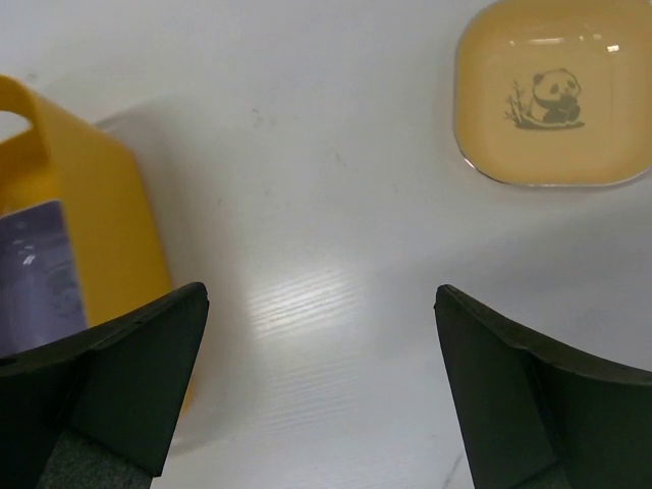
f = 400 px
Prompt: If the camera panned left, would the bin at (97,194)'s distance from the centre of the view grow?
Response: No.

Prompt: Reading the photo left to right like a line of English text, do you come to the bin at (97,194) after or before the photo's centre?
Response: Before.

Prompt: Suppose another picture is butted against this photo's left edge. Is the yellow plate at (550,97) nearer that shared border than the opposite edge?
Response: No.

